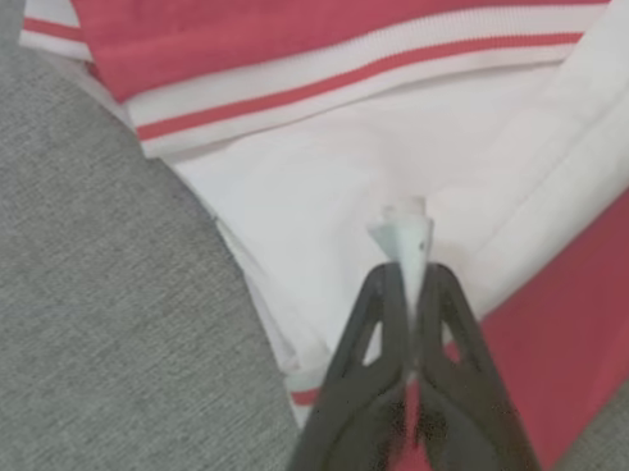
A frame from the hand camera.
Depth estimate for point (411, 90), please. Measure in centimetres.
15.8 centimetres
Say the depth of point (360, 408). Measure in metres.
0.074 metres
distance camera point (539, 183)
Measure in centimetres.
12.2 centimetres
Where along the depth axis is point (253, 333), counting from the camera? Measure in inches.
6.2 inches
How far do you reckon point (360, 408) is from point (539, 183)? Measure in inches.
2.8 inches
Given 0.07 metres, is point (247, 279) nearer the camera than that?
no
